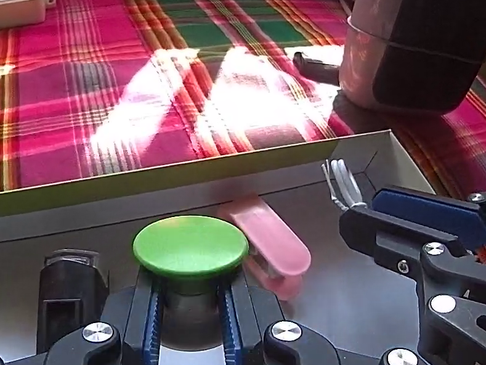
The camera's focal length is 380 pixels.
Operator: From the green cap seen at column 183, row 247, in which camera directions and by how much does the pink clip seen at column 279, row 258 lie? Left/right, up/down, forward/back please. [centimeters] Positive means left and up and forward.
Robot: -3.7, -1.4, 3.8
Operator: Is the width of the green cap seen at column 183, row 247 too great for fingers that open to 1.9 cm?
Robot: Yes.
